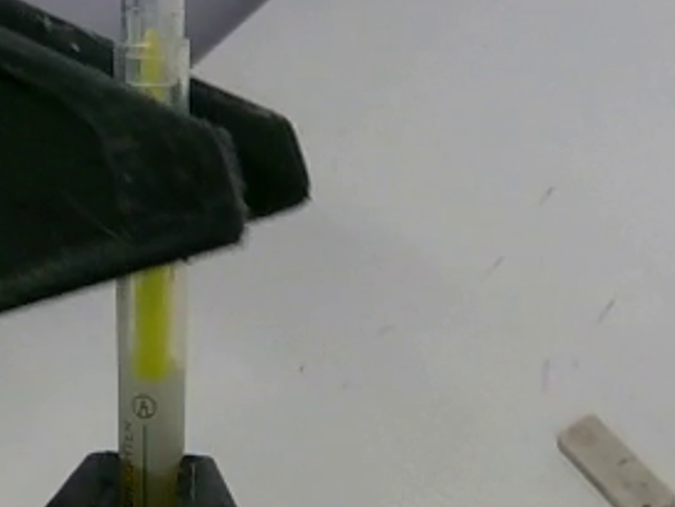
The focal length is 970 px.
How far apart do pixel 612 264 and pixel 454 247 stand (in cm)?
8.3

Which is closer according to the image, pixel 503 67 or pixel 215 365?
pixel 215 365

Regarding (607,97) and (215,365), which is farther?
(607,97)

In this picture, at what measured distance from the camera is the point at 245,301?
22.27 inches

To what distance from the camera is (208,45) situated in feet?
2.665

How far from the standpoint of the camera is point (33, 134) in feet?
0.348

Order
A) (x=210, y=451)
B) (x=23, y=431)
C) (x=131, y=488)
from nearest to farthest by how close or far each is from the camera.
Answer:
(x=131, y=488)
(x=210, y=451)
(x=23, y=431)

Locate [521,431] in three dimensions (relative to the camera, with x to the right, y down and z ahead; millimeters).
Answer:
(86, 85, 470)

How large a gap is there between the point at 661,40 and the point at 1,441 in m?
0.459

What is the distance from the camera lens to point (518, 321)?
51.2 centimetres

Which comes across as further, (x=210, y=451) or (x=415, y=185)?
(x=415, y=185)

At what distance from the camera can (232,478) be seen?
0.487 m

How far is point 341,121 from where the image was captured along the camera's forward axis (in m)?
0.648

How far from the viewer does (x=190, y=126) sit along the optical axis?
10.7cm

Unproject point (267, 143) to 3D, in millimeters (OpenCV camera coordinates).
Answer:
(-10, -15, 138)

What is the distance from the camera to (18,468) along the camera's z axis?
0.521 meters

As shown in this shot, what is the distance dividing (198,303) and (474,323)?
16.2cm

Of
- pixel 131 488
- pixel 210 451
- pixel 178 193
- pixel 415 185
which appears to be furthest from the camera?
pixel 415 185

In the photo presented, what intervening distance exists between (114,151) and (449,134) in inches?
20.51

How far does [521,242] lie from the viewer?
54.6 cm

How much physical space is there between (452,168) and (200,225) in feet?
1.634

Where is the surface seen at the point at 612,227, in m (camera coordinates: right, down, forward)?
(0.142, -0.012, 0.538)

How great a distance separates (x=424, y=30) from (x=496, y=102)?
9.5 cm
